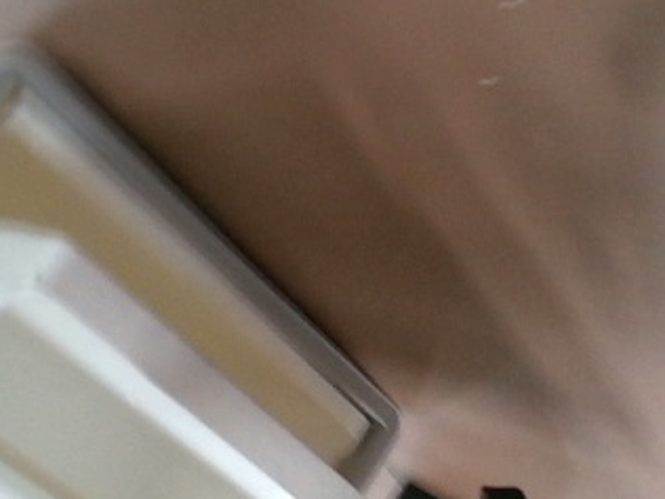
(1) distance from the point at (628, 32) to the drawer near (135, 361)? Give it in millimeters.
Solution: 123
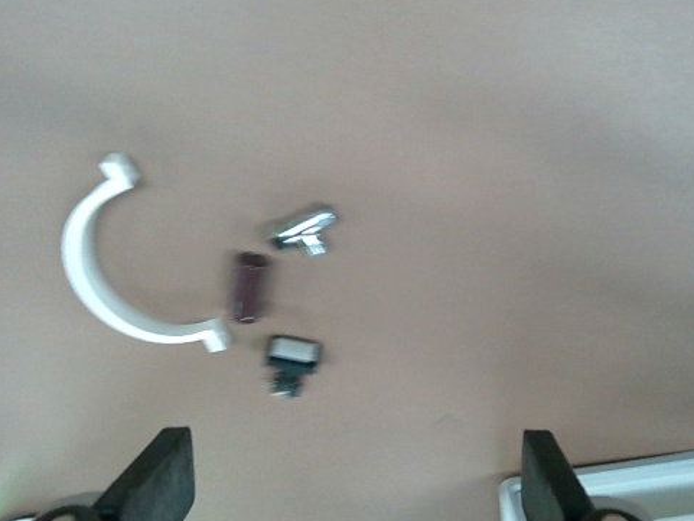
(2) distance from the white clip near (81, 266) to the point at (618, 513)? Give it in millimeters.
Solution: 508
